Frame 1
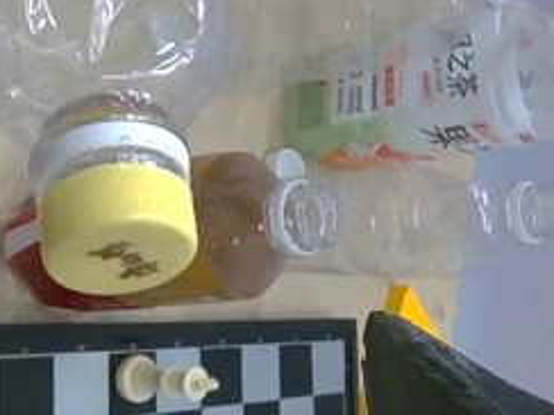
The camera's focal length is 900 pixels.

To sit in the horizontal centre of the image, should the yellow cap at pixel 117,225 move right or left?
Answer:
Right
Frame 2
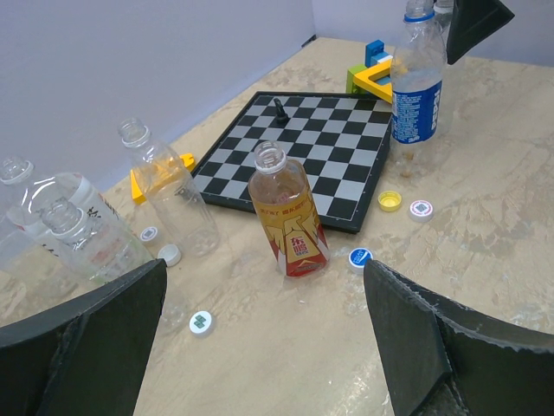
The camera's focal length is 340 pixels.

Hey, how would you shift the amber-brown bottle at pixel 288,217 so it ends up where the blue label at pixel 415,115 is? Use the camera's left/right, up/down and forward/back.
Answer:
Right by 16.1cm, up by 12.6cm and forward by 7.8cm
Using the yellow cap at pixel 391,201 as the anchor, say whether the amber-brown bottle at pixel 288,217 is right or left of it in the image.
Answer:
Left
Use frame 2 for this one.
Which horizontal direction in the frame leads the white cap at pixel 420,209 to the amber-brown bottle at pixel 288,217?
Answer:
Left
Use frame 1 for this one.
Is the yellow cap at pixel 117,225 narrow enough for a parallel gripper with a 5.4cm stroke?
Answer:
Yes
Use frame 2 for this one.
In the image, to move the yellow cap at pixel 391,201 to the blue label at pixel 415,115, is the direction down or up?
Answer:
Up
